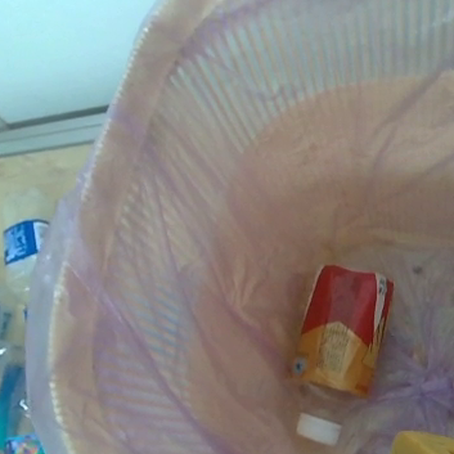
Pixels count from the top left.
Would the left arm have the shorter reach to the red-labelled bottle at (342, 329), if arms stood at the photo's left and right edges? no
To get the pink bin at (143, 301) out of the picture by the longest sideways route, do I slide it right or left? right
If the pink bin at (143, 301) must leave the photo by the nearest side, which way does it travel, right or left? left
